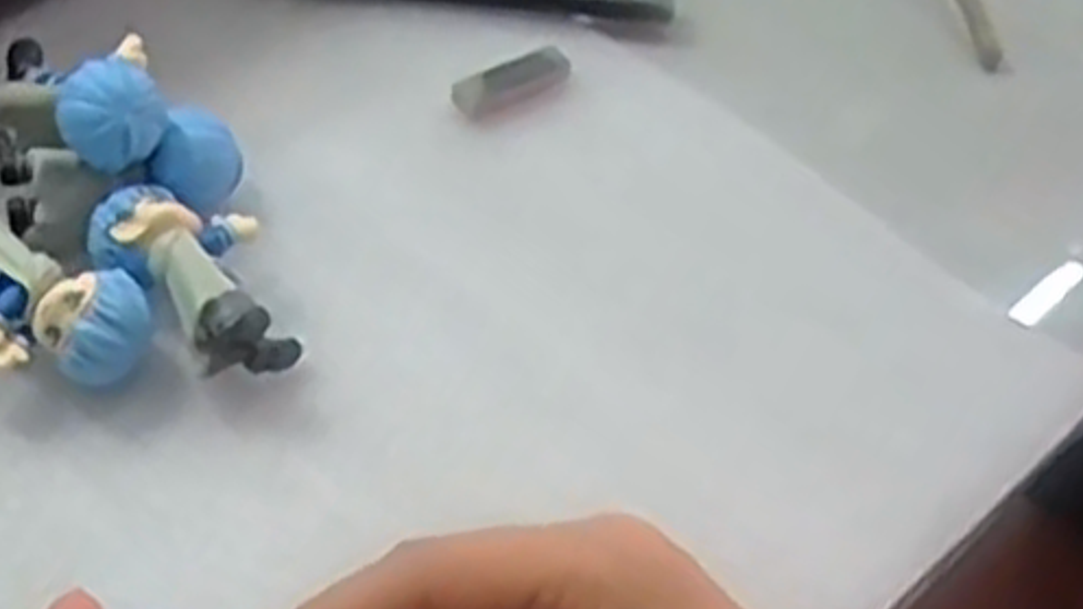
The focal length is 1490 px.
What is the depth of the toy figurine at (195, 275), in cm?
38.7
